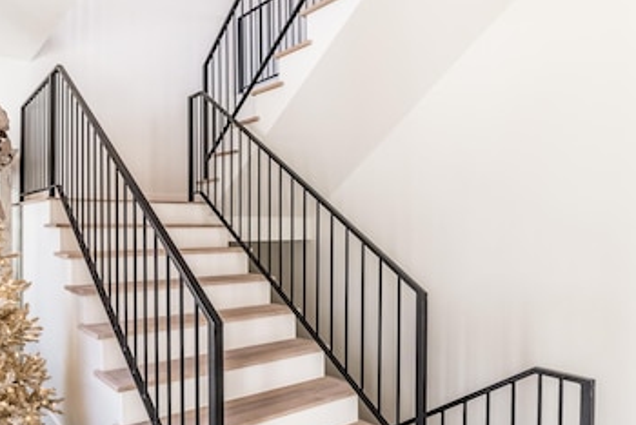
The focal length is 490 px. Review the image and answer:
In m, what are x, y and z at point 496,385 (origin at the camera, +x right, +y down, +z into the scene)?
(0.87, 0.89, 2.67)

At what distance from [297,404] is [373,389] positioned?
6.18 ft

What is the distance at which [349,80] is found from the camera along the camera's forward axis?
11.1 ft

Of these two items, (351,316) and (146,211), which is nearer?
(146,211)

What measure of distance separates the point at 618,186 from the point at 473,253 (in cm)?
86

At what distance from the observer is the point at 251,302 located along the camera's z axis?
304 centimetres

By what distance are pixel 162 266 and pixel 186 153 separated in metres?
2.02

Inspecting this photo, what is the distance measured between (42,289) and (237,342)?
54.0 inches

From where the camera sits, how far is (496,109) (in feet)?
10.8

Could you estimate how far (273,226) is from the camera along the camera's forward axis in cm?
388

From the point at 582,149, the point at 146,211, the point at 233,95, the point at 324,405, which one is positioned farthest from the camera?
the point at 233,95

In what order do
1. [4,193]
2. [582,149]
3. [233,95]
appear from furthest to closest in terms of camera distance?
[233,95]
[4,193]
[582,149]

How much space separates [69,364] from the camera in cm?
254

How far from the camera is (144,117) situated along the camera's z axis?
436 centimetres

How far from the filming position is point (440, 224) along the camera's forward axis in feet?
11.7

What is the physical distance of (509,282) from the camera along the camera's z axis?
3240 millimetres

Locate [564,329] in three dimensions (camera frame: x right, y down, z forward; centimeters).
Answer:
(133, 66, 302)

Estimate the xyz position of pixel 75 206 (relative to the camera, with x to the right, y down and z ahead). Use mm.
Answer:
(-1513, -39, 2812)

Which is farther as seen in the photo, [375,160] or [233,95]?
[233,95]

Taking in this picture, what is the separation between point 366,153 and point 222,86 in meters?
1.72

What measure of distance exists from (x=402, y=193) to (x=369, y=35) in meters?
1.17

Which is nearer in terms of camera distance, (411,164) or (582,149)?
(582,149)

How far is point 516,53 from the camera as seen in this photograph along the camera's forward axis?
3.19 m
